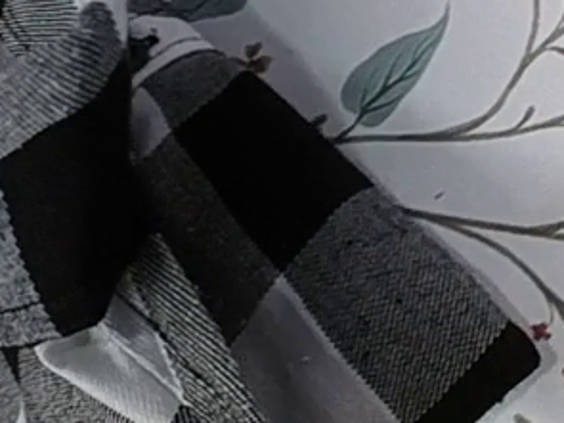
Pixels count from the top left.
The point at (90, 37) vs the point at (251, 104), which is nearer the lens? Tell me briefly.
Closer: the point at (90, 37)
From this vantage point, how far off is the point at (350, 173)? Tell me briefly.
The depth is 14 centimetres.
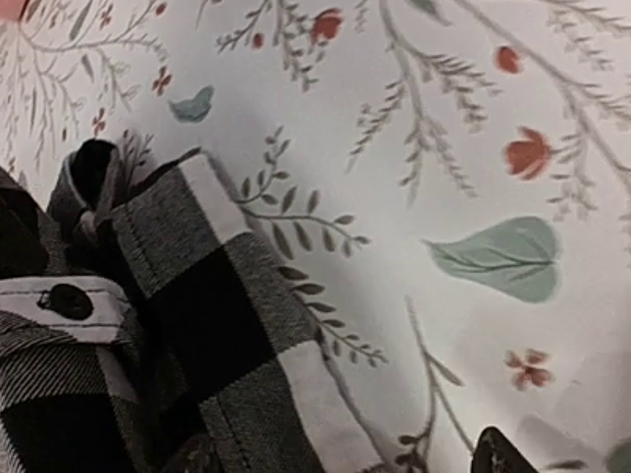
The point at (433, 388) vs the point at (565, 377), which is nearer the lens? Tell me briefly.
Closer: the point at (565, 377)
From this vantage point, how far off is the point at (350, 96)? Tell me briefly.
The depth is 15 centimetres.
